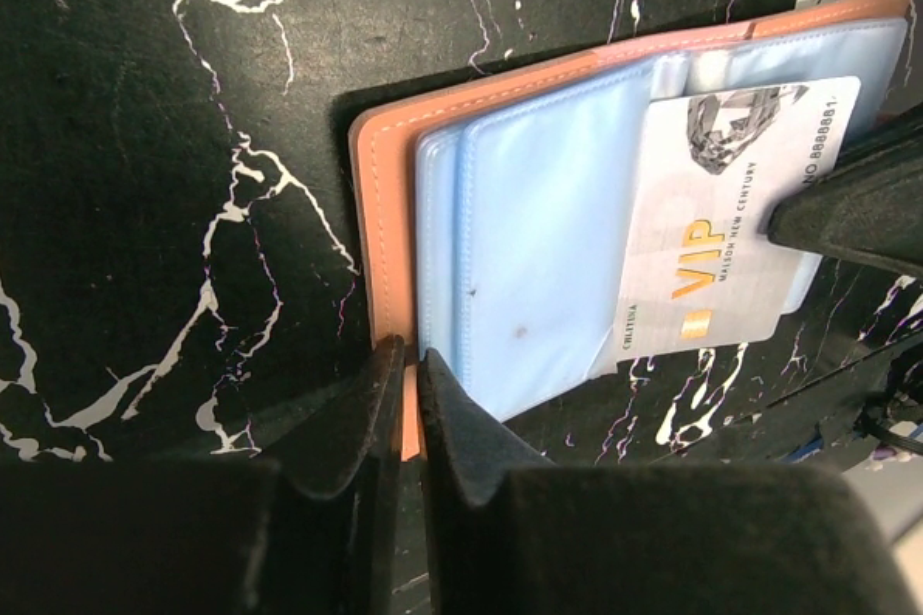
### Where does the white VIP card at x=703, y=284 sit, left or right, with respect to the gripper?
Right

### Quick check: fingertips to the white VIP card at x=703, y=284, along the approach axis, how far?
Roughly 0.032 meters

